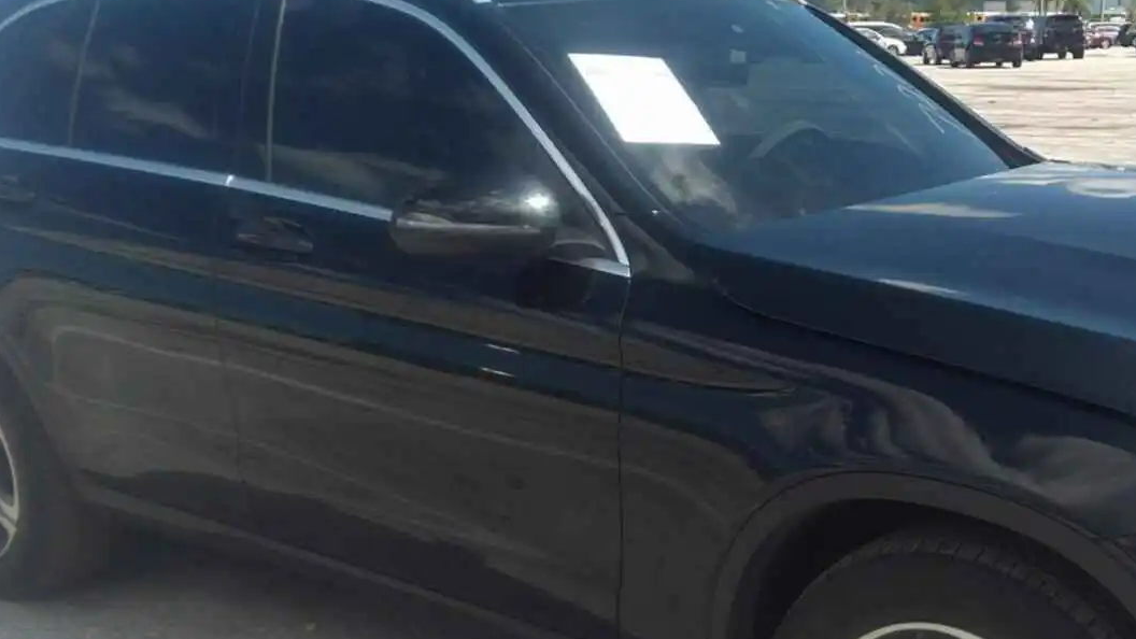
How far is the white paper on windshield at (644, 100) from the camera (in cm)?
328.7
